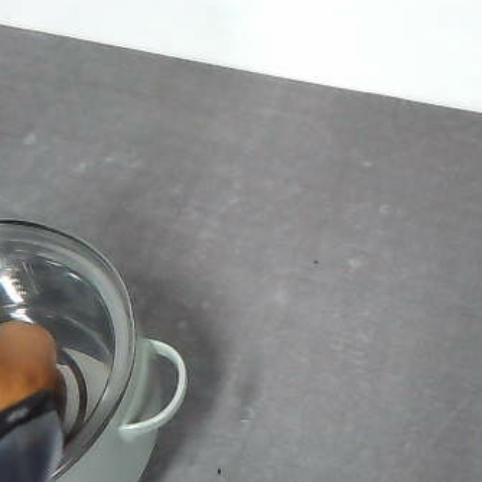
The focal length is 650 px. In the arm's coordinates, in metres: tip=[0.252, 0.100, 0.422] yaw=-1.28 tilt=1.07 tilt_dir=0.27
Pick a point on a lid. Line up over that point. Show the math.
Lid: pixel (38, 274)
Going straight down, the gripper lands: below the picture
Gap right in the picture ≈ -0.173 m
Gap up in the picture ≈ 0.269 m
Picture right, in the arm's axes = (cos(yaw), sin(yaw)) = (cos(-1.28), sin(-1.28)) = (0.287, -0.958)
Picture up, in the arm's axes = (-sin(yaw), cos(yaw)) = (0.958, 0.287)
Move = gap right × picture right + gap up × picture up = -0.173 × (0.287, -0.958) + 0.269 × (0.958, 0.287) = (0.208, 0.243) m
Goal = tip + move = (0.252, 0.100) + (0.208, 0.243) = (0.460, 0.343) m
Length of the move = √(0.208² + 0.243²) = 0.320 m
Lined up before the move (within 0.02 m)? 0.320 ≥ 0.02, so no
